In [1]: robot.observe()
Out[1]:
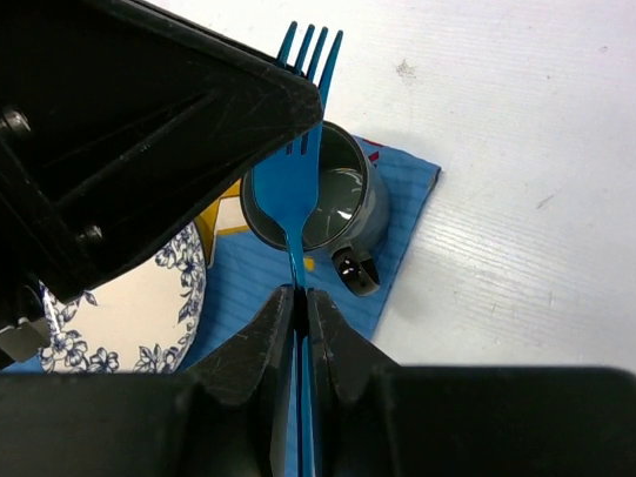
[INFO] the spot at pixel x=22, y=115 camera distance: 0.086 metres.
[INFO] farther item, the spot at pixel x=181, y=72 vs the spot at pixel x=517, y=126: The spot at pixel x=517, y=126.
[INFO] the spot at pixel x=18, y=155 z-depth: 0.080 metres.
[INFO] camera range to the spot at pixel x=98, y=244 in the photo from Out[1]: 0.101 metres.
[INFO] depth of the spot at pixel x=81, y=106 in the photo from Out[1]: 0.091 metres.
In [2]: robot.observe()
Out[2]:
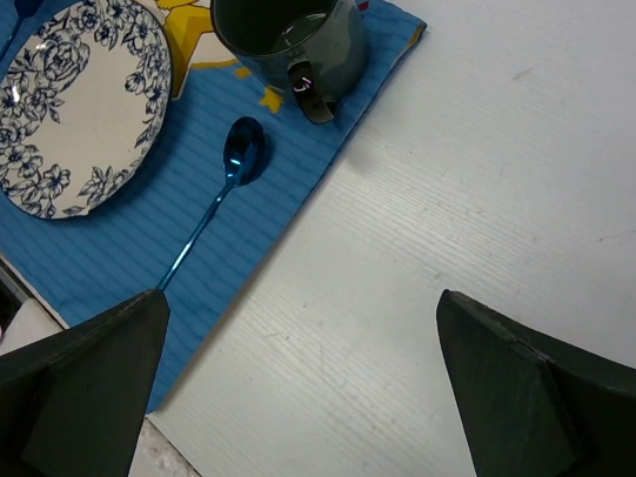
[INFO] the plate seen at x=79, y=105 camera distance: 0.423 metres.
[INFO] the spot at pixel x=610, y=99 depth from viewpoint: 0.290 metres.
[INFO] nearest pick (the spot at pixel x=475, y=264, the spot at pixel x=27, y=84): The spot at pixel x=475, y=264.
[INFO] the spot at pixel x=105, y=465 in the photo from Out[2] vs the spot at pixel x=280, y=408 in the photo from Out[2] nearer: The spot at pixel x=105, y=465 in the photo from Out[2].
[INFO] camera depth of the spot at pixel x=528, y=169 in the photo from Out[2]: 0.299 metres.
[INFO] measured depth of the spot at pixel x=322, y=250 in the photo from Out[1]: 0.291 metres.
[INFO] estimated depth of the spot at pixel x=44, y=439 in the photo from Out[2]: 0.079 metres.
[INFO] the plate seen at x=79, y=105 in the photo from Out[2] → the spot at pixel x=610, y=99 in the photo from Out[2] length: 0.429 metres.
